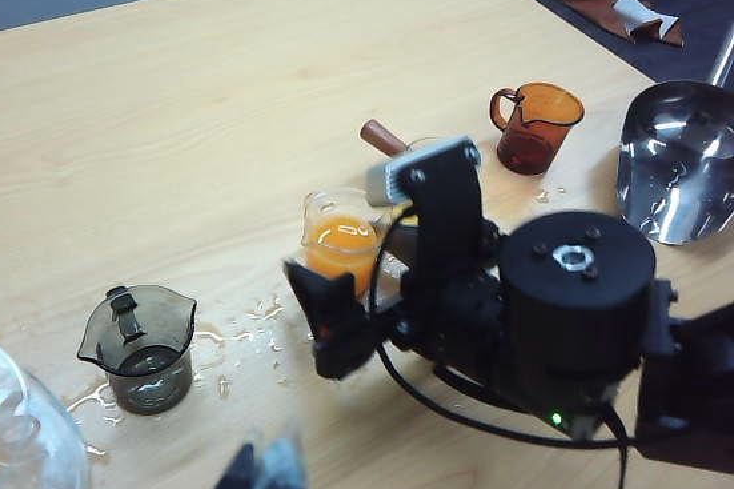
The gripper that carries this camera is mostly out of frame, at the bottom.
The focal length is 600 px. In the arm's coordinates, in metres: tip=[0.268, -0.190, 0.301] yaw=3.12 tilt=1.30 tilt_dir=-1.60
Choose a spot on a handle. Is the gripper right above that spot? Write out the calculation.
Handle: pixel (374, 132)
Spot straight below the gripper: below the picture
Offset right in the picture ≈ 0.058 m
Offset up in the picture ≈ 0.368 m
Picture right, in the arm's axes = (cos(yaw), sin(yaw)) = (cos(3.12), sin(3.12)) = (-1.000, 0.022)
Picture up, in the arm's axes = (-sin(yaw), cos(yaw)) = (-0.022, -1.000)
Move = offset right · picture right + offset up · picture up = 0.058 · (-1.000, 0.022) + 0.368 · (-0.022, -1.000) = (-0.066, -0.367) m
Goal = tip + move = (0.268, -0.190) + (-0.066, -0.367) = (0.202, -0.557) m
Distance to move = √((-0.066)² + (-0.367)²) = 0.373 m
Lined up (within 0.02 m)? 0.373 ≥ 0.02, so no
